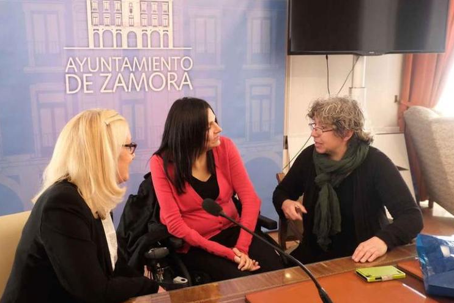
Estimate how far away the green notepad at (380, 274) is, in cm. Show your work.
Edge pixels: (359, 275), (402, 271)
Real span ~ 12.0 cm
Span in the image = sqrt((402 - 359)**2 + (275 - 271)**2) = 43 px
Focal length ~ 440 px
Depth = focal length * real span / span in the image = 440 * 12.0 / 43 = 122.8 cm
